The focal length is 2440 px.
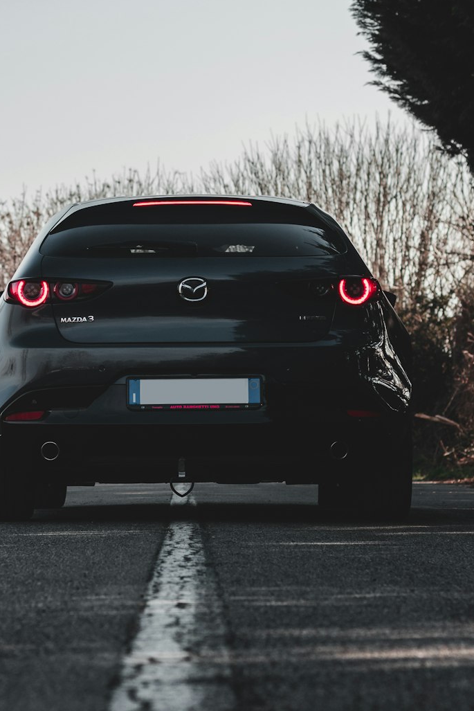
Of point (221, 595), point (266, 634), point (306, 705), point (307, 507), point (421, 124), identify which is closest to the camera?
point (306, 705)

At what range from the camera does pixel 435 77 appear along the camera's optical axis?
26155mm

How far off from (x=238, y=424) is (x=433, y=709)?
6735 mm

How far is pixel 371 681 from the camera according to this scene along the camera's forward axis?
17.7ft

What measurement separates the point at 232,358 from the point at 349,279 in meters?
0.76

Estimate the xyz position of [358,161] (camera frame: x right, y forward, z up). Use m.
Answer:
(2.69, 53.89, 4.28)

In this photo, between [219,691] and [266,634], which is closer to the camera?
[219,691]

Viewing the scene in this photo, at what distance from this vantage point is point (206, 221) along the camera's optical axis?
12.4 m

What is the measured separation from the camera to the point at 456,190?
5262 centimetres

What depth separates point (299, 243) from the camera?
12211mm

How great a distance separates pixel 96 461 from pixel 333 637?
555cm

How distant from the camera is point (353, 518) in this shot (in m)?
12.9

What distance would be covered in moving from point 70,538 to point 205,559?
5.90 ft

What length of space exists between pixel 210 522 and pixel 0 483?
110 centimetres

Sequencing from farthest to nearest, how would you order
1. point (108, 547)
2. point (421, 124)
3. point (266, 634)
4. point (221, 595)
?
point (421, 124) → point (108, 547) → point (221, 595) → point (266, 634)

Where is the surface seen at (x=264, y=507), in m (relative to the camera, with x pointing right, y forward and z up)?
(0.17, 15.38, -0.96)

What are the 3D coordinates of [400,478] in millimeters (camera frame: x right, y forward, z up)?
(841, 12582, -631)

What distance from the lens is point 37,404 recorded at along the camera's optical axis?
1181cm

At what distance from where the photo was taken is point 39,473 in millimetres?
12217

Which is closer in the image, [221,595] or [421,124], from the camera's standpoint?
[221,595]

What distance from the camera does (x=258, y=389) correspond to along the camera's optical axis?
38.3 feet

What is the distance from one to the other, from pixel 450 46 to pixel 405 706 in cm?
2076
